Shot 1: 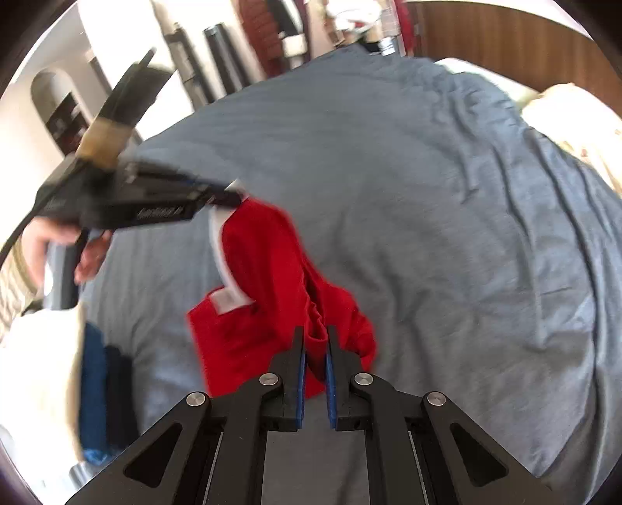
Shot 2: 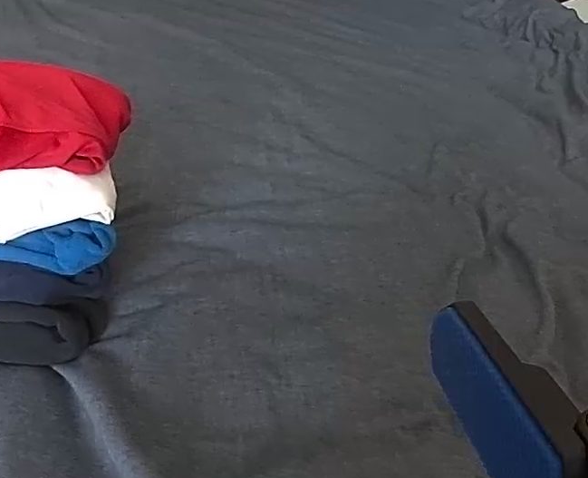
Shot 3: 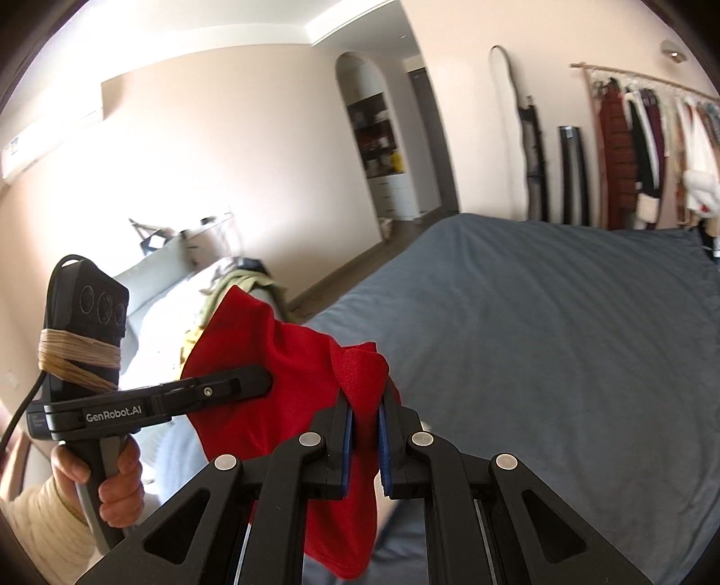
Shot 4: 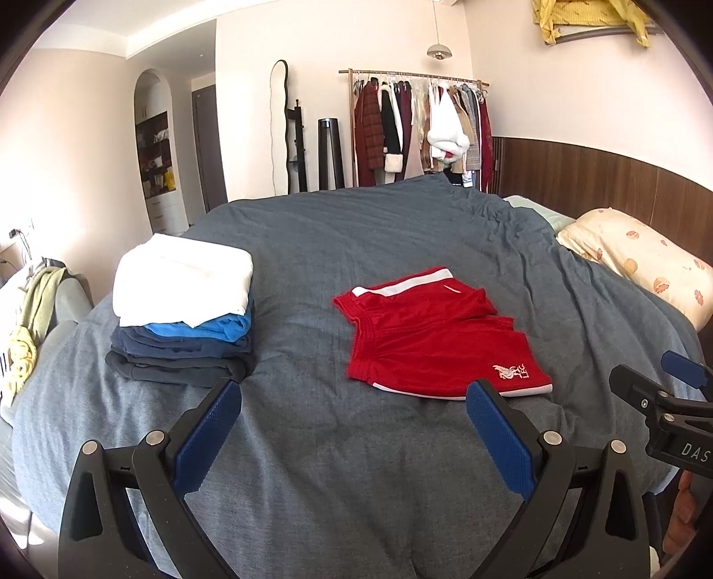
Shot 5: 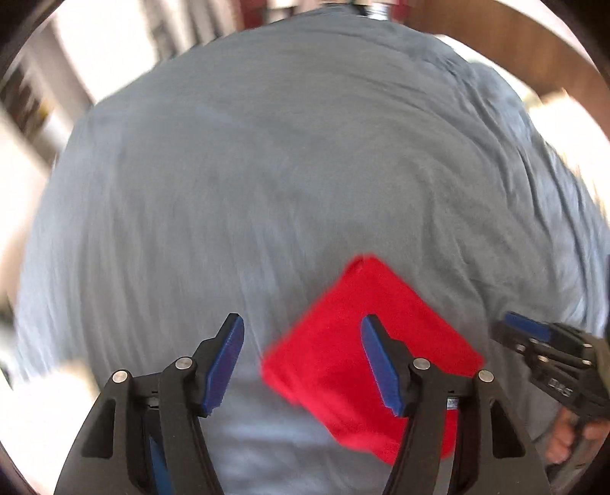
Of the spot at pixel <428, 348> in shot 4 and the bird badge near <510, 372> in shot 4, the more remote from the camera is the spot at pixel <428, 348> in shot 4.
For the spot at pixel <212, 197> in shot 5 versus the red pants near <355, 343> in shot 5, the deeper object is the spot at pixel <212, 197> in shot 5.
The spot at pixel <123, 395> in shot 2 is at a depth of 326 mm.
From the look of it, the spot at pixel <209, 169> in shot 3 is 1403 mm from the camera.
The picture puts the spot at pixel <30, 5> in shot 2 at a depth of 1197 mm.
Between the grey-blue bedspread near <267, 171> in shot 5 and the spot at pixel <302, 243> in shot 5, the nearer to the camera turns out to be the spot at pixel <302, 243> in shot 5.
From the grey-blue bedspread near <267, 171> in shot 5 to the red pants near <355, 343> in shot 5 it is 230 mm.
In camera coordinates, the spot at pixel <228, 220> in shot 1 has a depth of 188 mm.
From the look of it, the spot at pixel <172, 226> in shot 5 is 271 mm from the camera.
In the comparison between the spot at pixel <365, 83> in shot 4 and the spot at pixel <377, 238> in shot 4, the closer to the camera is the spot at pixel <377, 238> in shot 4.
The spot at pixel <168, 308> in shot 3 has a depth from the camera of 1058 mm.
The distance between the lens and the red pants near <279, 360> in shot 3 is 143 mm.
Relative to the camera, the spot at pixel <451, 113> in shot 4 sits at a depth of 1300 mm.
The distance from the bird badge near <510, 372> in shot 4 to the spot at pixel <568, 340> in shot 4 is 164 mm.
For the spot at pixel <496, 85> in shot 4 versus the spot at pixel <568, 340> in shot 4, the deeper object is the spot at pixel <496, 85> in shot 4.
